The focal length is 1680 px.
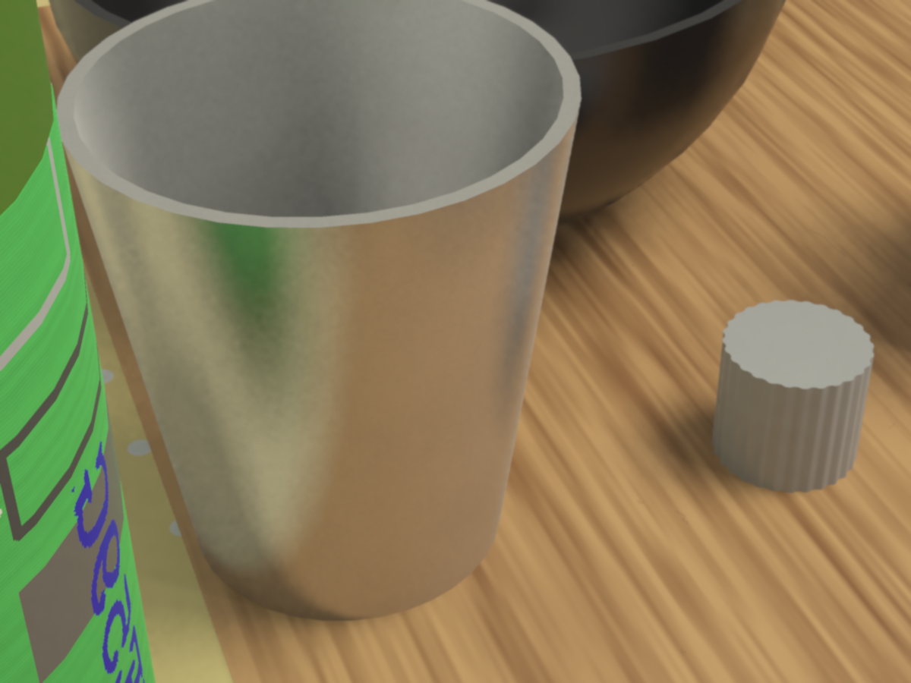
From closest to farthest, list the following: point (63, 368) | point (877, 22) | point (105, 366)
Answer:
point (63, 368) → point (105, 366) → point (877, 22)

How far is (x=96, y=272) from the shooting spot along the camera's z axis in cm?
42.4

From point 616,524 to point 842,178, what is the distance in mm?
155

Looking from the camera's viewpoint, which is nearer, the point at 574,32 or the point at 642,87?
the point at 642,87

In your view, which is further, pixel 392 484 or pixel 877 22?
pixel 877 22

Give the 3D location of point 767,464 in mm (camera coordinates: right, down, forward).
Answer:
(66, 26, 352)

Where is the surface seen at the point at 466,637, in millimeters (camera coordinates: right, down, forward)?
(2, 57, 322)

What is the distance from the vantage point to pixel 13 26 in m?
0.154

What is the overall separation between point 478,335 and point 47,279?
0.127m

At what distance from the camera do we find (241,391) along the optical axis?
11.18 inches

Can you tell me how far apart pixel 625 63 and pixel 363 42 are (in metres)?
0.059

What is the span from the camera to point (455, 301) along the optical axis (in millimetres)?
276

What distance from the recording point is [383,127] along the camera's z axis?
0.339 m

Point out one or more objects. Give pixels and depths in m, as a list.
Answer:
- cap (791, 395): 0.339 m

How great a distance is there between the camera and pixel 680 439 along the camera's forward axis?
1.210 feet

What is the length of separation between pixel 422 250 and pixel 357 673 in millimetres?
93

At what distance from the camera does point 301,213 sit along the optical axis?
348 mm

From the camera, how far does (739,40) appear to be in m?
0.378
